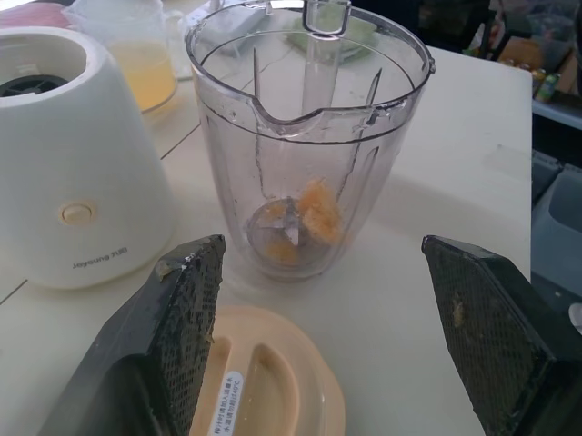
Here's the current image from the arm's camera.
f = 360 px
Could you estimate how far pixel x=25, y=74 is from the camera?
It's about 23.5 cm away.
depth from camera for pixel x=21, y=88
22.7 cm or so.
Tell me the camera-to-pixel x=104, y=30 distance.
37.0 cm, roughly.
